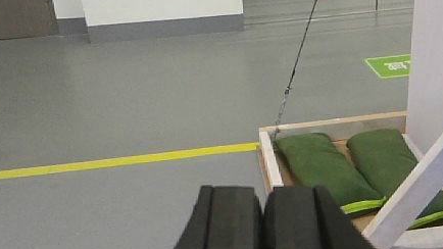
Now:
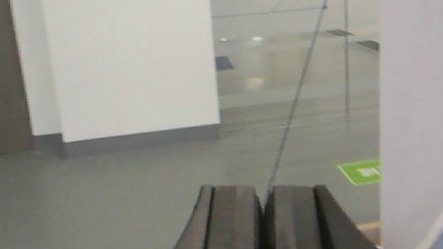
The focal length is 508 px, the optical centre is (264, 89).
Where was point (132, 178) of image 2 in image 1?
[155, 63]
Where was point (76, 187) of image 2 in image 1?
[100, 69]
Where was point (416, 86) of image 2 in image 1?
out of view
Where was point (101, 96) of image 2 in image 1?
out of view
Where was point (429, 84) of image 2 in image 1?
out of view
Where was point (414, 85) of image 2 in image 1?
out of view
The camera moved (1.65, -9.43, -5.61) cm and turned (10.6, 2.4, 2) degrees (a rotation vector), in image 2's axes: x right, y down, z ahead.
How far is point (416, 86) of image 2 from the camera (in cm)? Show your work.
Same point in image 1: out of view, so can't triangulate
Depth ≈ 148.5 cm
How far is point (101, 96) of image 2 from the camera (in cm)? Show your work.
Same point in image 1: out of view, so can't triangulate
Depth ≈ 314.5 cm
